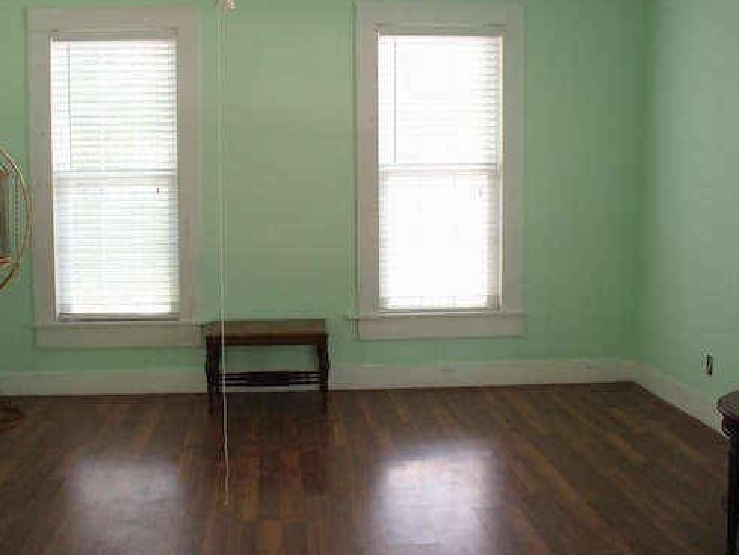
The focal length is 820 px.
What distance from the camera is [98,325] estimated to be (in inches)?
199

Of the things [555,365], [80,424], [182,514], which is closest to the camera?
[182,514]

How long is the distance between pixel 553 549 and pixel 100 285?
3.25 meters

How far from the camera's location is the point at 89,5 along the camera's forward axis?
4.86 metres

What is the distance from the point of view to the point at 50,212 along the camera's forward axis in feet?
16.3

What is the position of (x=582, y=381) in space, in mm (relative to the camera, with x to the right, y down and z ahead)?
(1382, 676, 5364)

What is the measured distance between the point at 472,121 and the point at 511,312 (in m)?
1.23

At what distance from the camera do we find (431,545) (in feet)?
10.1

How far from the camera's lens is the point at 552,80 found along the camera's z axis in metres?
5.18

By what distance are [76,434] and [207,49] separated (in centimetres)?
237

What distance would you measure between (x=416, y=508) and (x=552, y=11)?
328 cm

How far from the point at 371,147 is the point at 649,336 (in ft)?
6.93

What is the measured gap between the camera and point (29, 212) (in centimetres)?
463

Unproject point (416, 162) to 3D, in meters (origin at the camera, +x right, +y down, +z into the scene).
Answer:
(0.29, -0.72, 5.13)

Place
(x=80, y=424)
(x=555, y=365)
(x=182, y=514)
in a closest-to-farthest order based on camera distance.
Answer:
1. (x=182, y=514)
2. (x=80, y=424)
3. (x=555, y=365)

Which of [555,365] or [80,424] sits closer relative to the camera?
[80,424]

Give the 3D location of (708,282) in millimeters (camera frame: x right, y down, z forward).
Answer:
(1836, 24, 4494)

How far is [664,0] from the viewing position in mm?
4950

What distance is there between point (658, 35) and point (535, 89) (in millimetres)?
791

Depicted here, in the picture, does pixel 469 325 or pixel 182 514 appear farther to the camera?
pixel 469 325

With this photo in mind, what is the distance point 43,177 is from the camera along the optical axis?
4939 millimetres

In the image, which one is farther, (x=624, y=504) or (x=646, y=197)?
(x=646, y=197)

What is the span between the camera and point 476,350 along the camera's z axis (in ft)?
17.4
